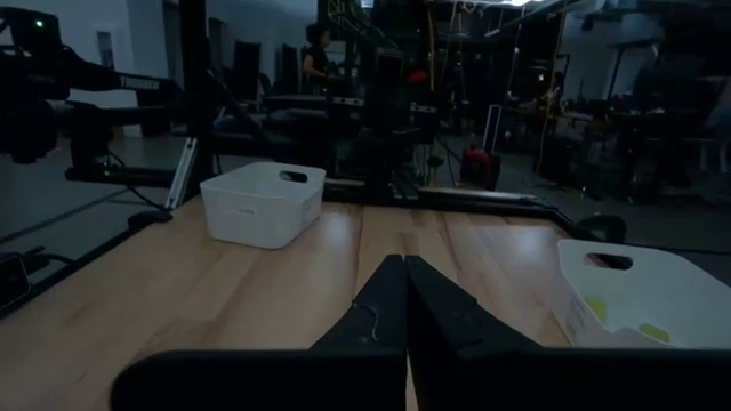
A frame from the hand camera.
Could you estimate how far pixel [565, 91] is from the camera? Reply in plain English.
Seen from the camera, pixel [565, 91] lies at a depth of 4393 millimeters.
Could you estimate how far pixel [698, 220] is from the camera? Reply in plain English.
Seen from the camera, pixel [698, 220] lies at a depth of 3470 millimeters.
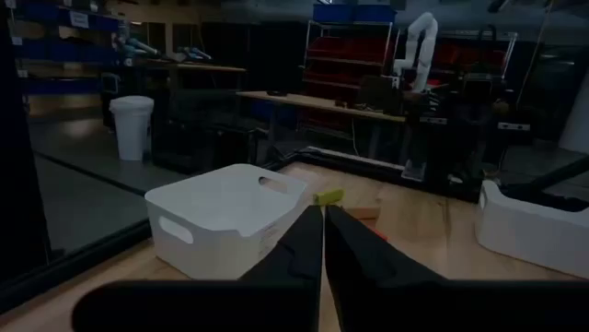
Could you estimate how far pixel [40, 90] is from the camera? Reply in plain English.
Seen from the camera, pixel [40, 90] lies at a depth of 3614 millimeters.
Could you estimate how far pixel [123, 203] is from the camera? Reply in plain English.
Seen from the camera, pixel [123, 203] lies at a depth of 2313 millimeters.
